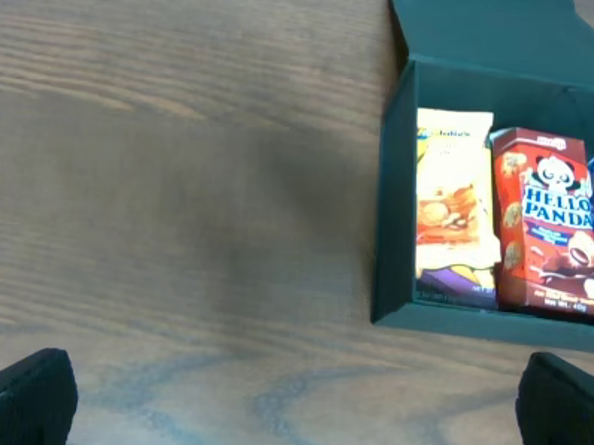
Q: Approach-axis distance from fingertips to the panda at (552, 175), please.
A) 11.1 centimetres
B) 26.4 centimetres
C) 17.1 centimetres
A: B
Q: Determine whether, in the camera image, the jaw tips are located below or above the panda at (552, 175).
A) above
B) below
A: B
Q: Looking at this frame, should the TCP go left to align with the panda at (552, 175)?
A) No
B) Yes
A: A
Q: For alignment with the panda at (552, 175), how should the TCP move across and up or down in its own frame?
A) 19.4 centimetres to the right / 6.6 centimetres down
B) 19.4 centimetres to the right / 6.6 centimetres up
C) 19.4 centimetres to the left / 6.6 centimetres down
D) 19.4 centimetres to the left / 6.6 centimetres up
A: A
